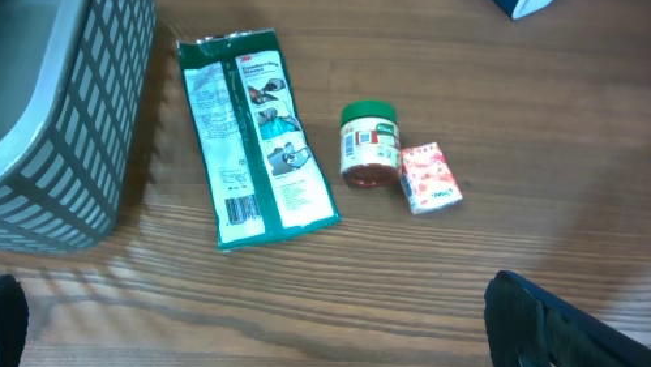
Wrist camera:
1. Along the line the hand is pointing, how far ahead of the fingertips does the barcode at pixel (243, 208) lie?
32.3 centimeters.
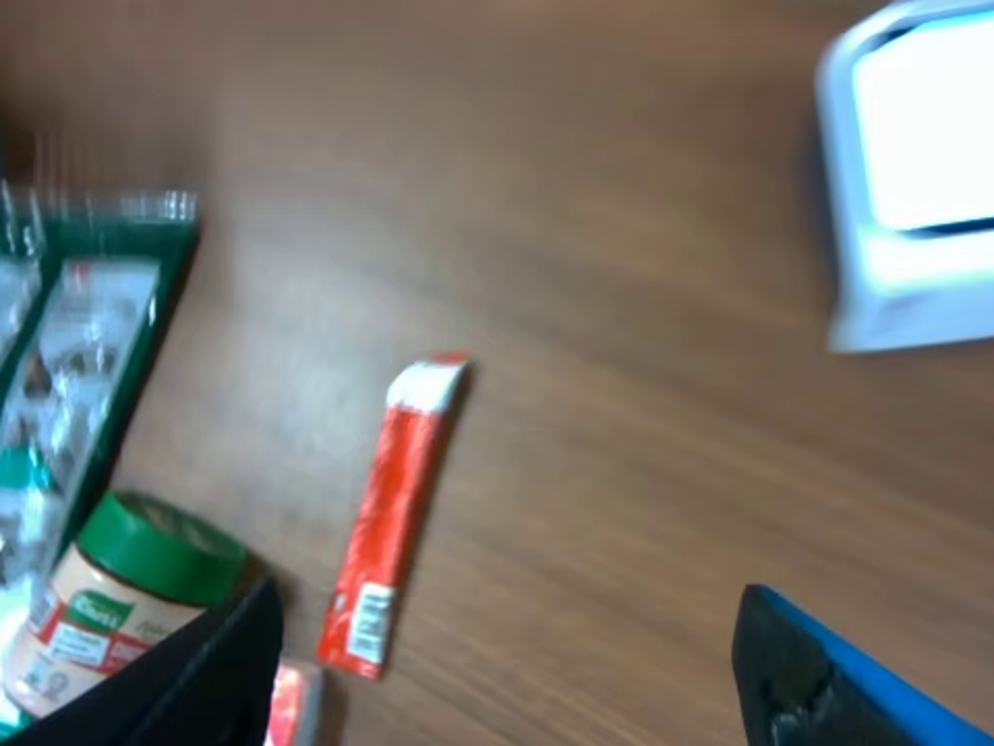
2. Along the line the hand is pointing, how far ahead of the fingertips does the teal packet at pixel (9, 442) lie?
23.1 centimeters.
